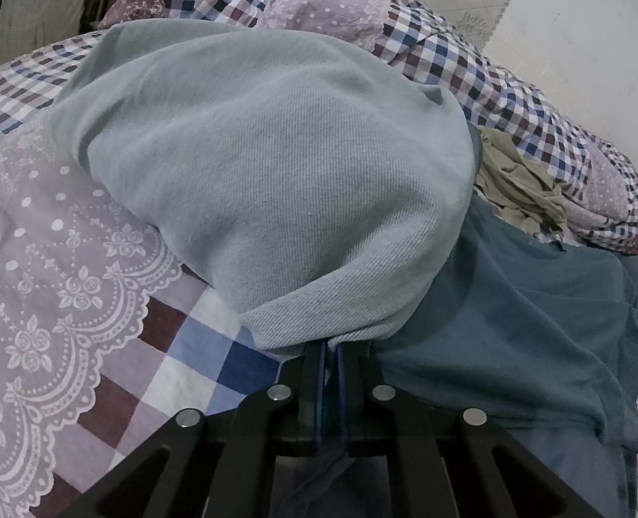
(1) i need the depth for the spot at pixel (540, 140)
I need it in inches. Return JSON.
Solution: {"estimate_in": 19.2}
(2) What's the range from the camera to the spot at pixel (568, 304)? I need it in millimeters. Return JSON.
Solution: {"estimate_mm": 231}
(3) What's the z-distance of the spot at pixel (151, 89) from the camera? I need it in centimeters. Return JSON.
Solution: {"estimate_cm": 10.8}
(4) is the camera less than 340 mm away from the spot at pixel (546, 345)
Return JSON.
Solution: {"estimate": true}
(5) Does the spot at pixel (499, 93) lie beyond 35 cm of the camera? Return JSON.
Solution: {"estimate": true}
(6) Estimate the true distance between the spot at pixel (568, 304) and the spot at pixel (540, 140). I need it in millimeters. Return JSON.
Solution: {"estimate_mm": 472}
